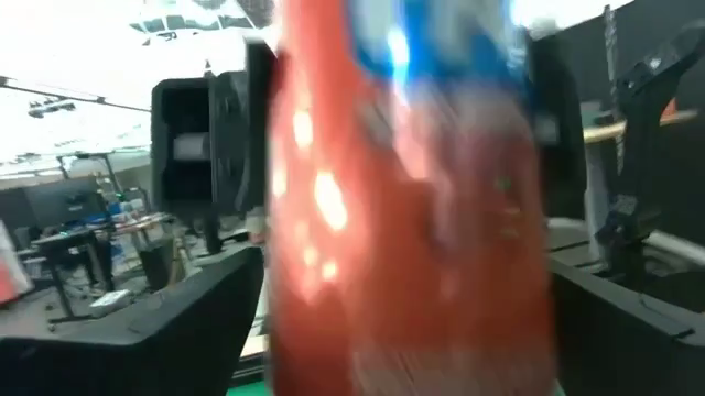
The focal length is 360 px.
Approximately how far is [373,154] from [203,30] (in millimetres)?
4213

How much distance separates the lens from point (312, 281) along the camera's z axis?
0.077m

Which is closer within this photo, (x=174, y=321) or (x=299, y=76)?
(x=174, y=321)

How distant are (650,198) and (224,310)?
783 millimetres

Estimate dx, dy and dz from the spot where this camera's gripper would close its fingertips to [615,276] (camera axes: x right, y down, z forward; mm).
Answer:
(514, 133, 603)

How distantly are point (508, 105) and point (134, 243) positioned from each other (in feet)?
16.403

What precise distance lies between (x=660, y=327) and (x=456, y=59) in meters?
0.063

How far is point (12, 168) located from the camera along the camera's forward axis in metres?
4.016

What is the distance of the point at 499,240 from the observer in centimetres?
7.4

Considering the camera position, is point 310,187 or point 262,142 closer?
point 310,187

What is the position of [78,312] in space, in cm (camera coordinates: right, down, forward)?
(-286.6, 115.7, 364.8)

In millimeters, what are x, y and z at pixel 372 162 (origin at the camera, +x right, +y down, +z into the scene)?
(4, -8, 75)

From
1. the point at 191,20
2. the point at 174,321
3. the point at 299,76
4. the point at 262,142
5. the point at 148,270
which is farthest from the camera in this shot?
the point at 148,270

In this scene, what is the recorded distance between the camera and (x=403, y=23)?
77 millimetres

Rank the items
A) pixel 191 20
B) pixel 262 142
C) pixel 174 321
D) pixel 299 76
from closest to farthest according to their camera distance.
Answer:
pixel 174 321 < pixel 299 76 < pixel 262 142 < pixel 191 20

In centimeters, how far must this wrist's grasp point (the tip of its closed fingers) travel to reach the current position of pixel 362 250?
3.8

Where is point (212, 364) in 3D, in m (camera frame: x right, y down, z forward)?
(-0.030, 0.035, 0.075)

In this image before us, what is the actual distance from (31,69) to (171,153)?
449.8cm

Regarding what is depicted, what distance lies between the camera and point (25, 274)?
421.2 centimetres

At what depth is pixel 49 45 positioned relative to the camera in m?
3.238

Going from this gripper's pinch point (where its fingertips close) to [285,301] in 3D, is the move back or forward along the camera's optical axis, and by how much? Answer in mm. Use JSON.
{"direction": "back", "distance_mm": 30}

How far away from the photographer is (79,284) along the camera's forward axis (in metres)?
3.972

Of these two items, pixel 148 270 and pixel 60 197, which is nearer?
pixel 60 197

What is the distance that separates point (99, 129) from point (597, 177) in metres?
5.059

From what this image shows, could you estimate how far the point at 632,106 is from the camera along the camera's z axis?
1.865ft

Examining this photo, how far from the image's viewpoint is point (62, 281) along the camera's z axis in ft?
11.990

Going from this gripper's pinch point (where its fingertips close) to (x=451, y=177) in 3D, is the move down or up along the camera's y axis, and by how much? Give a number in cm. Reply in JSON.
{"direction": "up", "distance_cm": 2.4}
